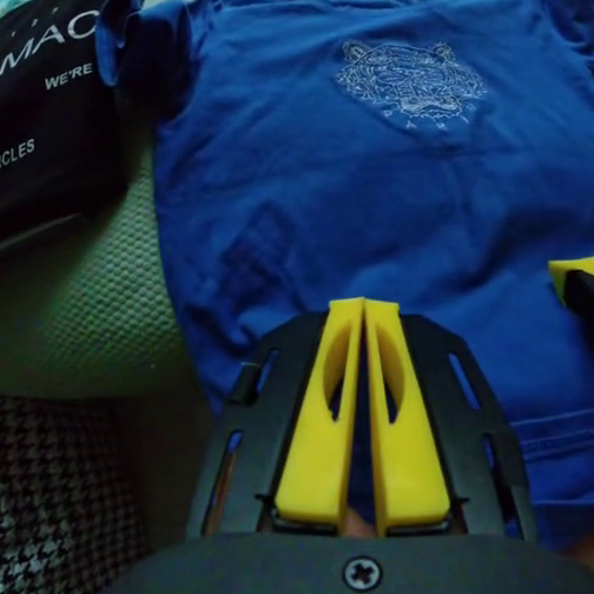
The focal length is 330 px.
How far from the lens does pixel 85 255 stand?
0.989 feet

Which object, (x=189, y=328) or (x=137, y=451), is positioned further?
(x=137, y=451)

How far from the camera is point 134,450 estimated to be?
31.57 inches

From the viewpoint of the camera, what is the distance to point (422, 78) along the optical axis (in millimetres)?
295

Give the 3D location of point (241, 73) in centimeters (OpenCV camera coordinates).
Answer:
(-7.1, -24.1, 32.0)

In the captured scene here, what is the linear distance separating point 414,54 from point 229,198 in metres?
0.268

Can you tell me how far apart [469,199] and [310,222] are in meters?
0.131

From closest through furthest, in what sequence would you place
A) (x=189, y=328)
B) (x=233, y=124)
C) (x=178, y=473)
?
(x=189, y=328), (x=233, y=124), (x=178, y=473)

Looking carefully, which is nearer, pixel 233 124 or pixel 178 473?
pixel 233 124

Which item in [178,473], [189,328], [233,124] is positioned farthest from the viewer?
[178,473]

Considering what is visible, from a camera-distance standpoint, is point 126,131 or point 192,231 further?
point 126,131

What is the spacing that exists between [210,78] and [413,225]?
0.905 ft

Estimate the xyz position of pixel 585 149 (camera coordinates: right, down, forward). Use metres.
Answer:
(0.287, -0.165, 0.239)

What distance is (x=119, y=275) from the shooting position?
295 millimetres

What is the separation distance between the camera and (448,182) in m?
0.251

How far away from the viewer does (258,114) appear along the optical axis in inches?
11.74

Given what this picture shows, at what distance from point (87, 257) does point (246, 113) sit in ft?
0.676

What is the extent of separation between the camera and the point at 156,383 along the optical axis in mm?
322

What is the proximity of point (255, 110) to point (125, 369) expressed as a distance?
0.917ft

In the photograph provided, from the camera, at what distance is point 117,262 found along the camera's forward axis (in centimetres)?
29.7

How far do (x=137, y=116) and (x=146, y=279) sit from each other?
0.199 m

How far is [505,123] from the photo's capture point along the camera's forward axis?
265 mm

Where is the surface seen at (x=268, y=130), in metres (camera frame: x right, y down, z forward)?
(-0.031, -0.154, 0.291)
